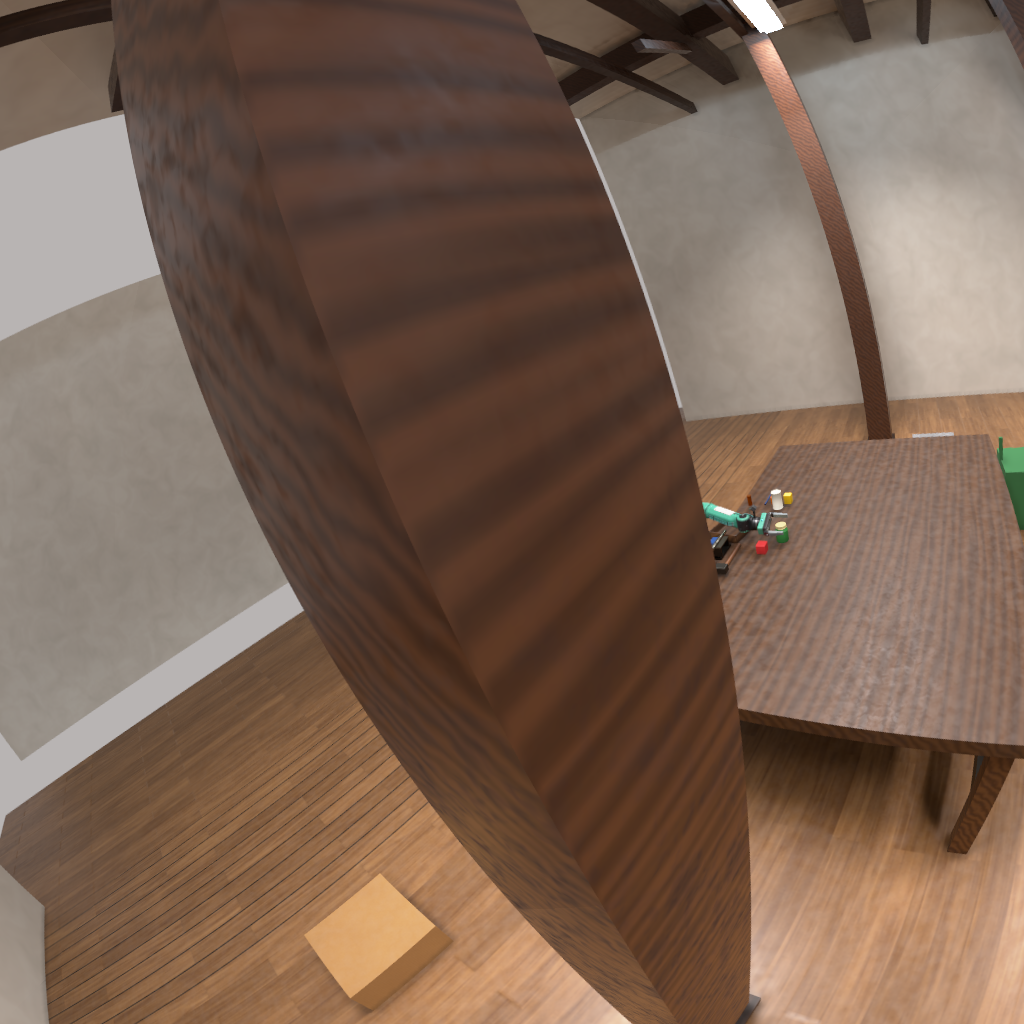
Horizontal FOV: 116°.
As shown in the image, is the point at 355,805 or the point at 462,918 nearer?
the point at 462,918

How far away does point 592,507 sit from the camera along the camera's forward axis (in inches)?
11.98

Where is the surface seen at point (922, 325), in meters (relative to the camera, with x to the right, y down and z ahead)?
(5.247, -2.384, 4.656)

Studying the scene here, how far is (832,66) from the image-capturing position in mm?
3614

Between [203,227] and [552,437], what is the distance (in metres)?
0.250

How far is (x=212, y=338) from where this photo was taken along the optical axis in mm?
292

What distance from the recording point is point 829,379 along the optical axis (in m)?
5.933

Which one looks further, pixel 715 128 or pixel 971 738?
pixel 715 128

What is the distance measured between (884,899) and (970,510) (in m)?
1.776

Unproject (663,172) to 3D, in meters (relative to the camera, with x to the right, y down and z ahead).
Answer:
(2.205, -4.942, 5.988)

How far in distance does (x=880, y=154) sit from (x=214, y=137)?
288.00 inches

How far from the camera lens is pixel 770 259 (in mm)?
5692

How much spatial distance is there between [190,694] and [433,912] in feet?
14.556

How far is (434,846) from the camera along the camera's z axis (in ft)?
7.140

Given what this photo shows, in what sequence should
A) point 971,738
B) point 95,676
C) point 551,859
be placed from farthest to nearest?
point 95,676, point 971,738, point 551,859

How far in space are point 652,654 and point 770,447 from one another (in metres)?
6.051

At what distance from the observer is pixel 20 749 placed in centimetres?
415.4

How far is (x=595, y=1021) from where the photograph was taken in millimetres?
1124

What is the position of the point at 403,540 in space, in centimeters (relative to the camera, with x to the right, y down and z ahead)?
(-4.9, 1.3, 22.2)

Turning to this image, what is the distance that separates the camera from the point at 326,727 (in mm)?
3473

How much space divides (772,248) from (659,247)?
1.759 metres

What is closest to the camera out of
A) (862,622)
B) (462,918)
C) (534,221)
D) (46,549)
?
(534,221)
